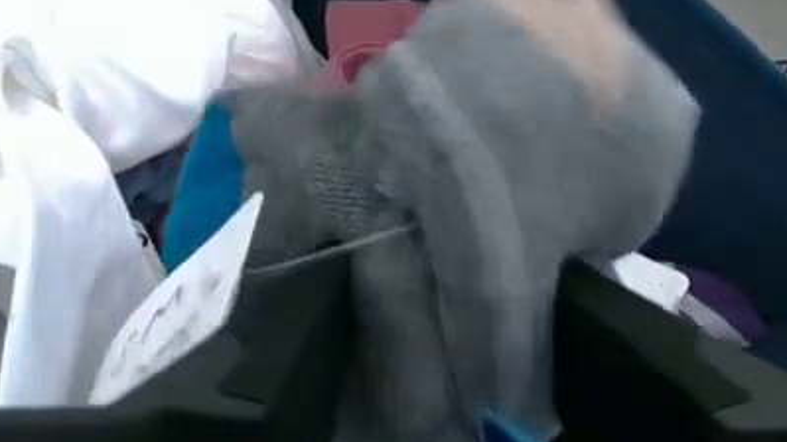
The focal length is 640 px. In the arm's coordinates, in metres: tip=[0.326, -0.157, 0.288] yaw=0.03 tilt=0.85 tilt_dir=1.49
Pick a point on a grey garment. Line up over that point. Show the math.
Grey garment: pixel (507, 143)
Spot straight below the gripper: (442, 272)
Error right in the picture ≈ 0.001 m
Error up in the picture ≈ 0.007 m
Picture right, in the arm's axes = (cos(yaw), sin(yaw)) = (cos(0.03), sin(0.03)) = (1.000, 0.030)
Picture up, in the arm's axes = (-sin(yaw), cos(yaw)) = (-0.030, 1.000)
Move = error right · picture right + error up · picture up = 0.001 · (1.000, 0.030) + 0.007 · (-0.030, 1.000) = (0.001, 0.007) m
Target = tip + move = (0.326, -0.157) + (0.001, 0.007) = (0.327, -0.150) m
Distance to move = √(0.001² + 0.007²) = 0.007 m
Lined up before the move (within 0.02 m)? 0.007 < 0.02, so yes
